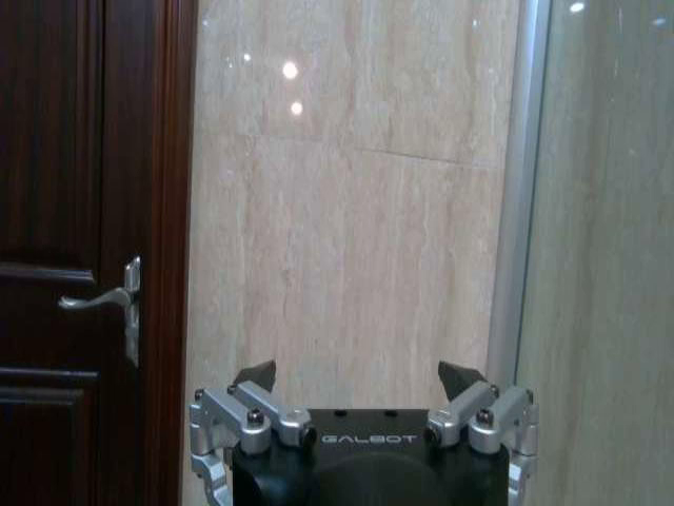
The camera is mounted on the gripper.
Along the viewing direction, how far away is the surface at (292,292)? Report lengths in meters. 0.544 m
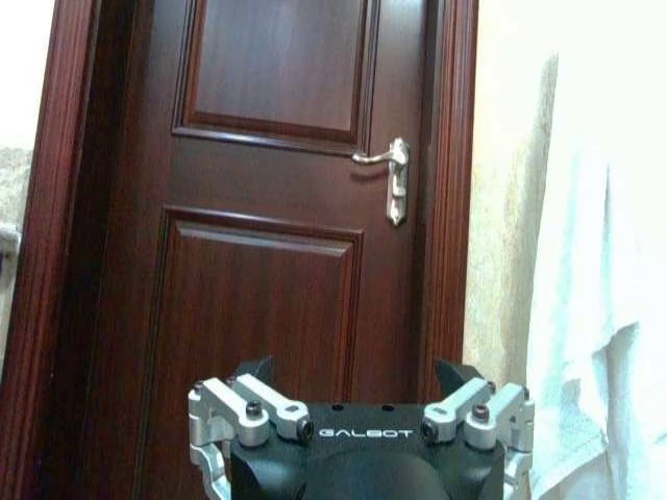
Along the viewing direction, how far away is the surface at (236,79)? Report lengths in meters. 0.755 m
